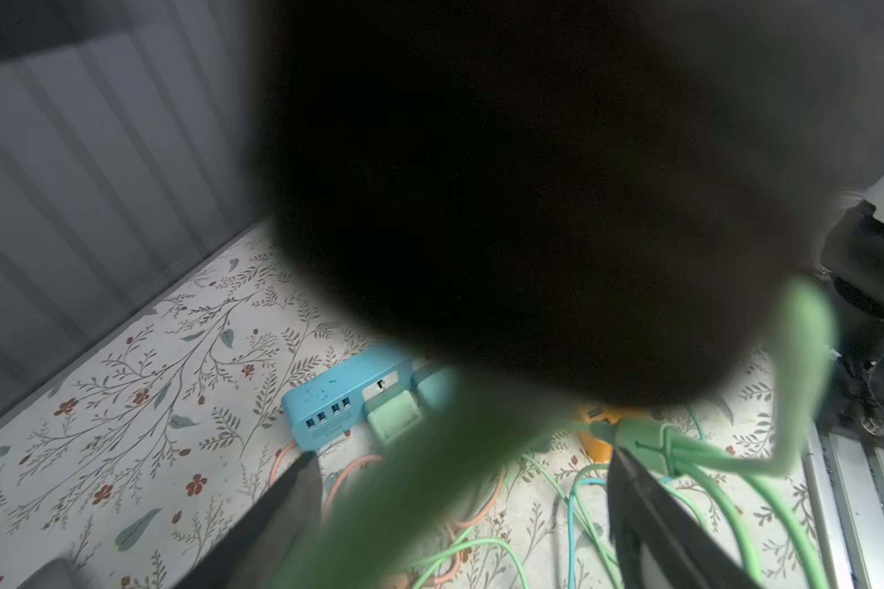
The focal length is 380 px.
Before grasping the blue power strip seen at 323,404, should you move the gripper right? True or false?
=> false
How far ahead of your fingertips is the blue power strip seen at 323,404, counting only the way the gripper faces? Reply in plain English.
=> It's 0.166 m.
